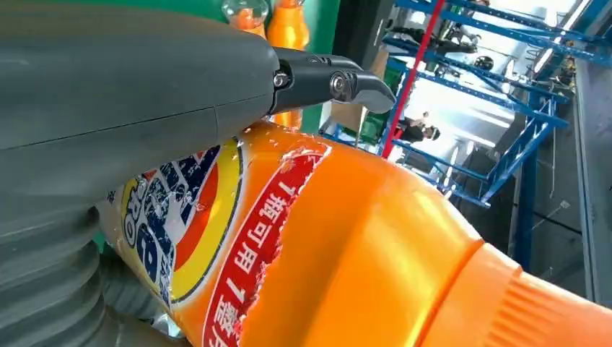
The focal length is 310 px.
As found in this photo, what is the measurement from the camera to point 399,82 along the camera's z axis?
2.805 m

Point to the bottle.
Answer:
(376, 246)

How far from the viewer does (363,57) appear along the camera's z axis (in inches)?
32.26
